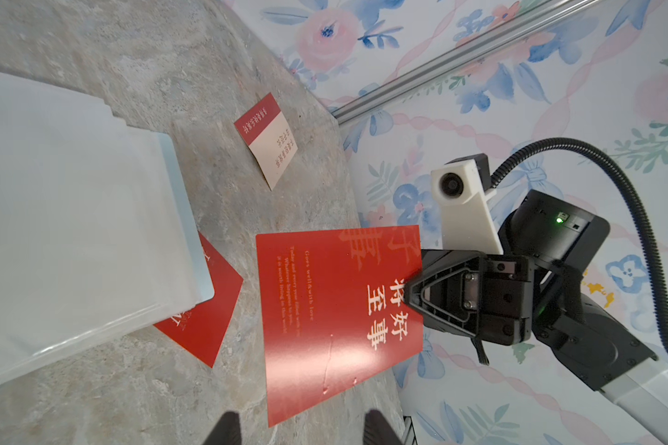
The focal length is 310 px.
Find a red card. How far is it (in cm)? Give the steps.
Position in the image: (342, 328)
Edge pixels: (337, 230), (348, 388)
Size in the image = √((348 - 337)² + (388 - 230)²) = 158 px
True size ≈ 9.4 cm
Depth = focal length · true size / size in the image = 310 · 9.4 / 158 = 18.4 cm
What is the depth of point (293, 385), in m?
0.172
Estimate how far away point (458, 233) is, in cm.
26.6
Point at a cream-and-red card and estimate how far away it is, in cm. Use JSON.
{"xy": [265, 131], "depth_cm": 43.9}
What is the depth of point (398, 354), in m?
0.227
